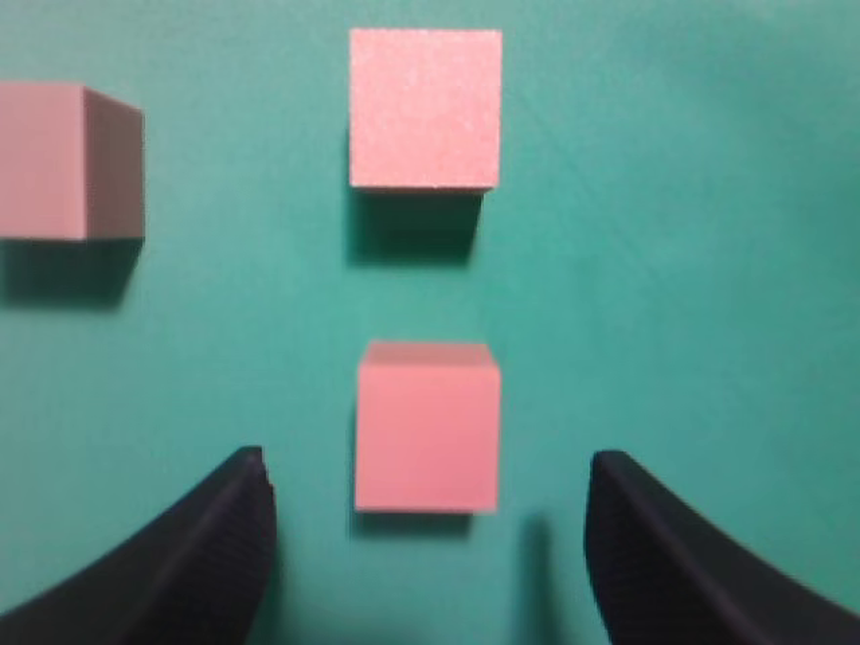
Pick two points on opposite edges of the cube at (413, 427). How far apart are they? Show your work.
Real span ≈ 2.9 cm
Edges: (358, 426), (499, 429)
Span in the image = √((499 − 358)² + (429 − 426)²) = 141 px
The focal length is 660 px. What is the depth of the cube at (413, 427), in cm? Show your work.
Depth = focal length × real span / span in the image = 660 × 2.9 / 141 = 13.6 cm
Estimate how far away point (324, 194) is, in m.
0.159
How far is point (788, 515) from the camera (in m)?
0.175
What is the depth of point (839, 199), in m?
0.167
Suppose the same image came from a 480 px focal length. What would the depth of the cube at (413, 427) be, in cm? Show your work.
Depth = focal length × real span / span in the image = 480 × 2.9 / 141 = 9.9 cm
